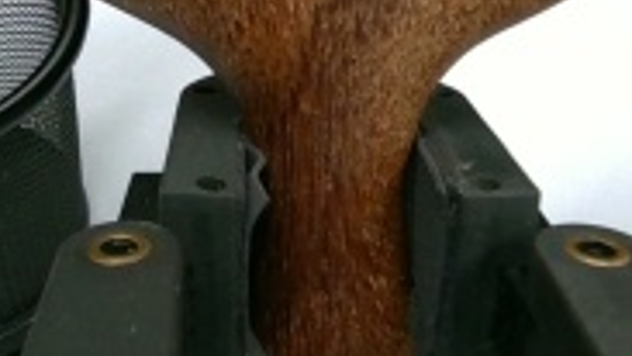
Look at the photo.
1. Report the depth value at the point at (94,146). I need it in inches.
10.3 inches
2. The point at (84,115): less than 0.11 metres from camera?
nope
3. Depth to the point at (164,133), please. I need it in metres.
0.271 metres
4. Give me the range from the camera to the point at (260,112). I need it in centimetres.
9.5 centimetres
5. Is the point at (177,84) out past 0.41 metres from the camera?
nope
